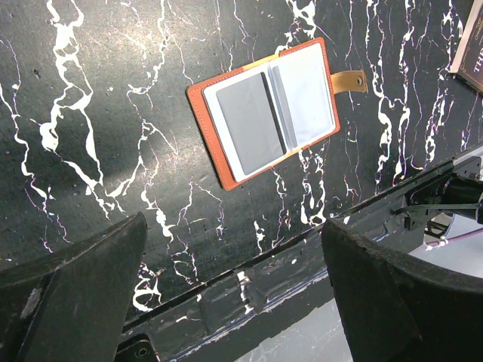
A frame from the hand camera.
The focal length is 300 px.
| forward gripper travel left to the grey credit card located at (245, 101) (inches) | 6 |
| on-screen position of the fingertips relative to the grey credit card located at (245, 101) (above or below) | below |
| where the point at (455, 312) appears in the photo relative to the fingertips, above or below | below |
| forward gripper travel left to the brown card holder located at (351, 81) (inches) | 8 |
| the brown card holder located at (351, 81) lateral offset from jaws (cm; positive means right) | 12 |
